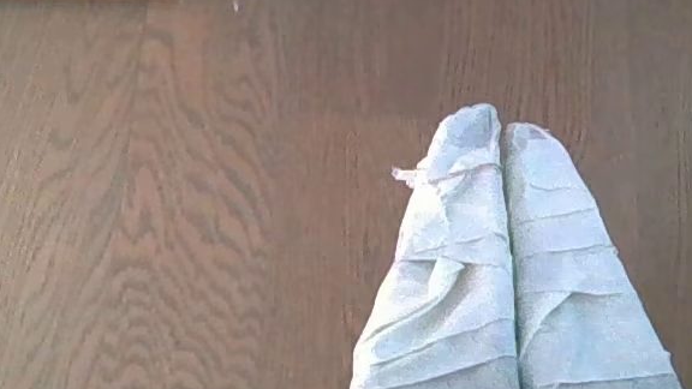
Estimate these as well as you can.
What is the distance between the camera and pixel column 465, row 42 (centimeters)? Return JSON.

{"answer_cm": 64.3}

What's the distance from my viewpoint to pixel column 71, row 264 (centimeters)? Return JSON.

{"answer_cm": 66.3}

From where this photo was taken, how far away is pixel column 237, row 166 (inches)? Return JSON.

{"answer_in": 25.8}

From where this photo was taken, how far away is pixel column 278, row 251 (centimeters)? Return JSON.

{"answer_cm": 64.0}

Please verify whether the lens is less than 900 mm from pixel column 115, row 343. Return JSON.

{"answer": true}

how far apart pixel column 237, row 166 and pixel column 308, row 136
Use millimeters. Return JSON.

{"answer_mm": 64}

